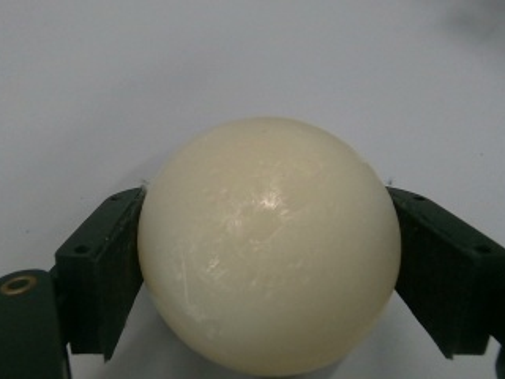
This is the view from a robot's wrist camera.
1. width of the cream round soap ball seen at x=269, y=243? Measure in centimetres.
roughly 5.9 cm
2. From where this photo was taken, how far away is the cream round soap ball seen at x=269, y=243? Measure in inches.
roughly 2.7 in
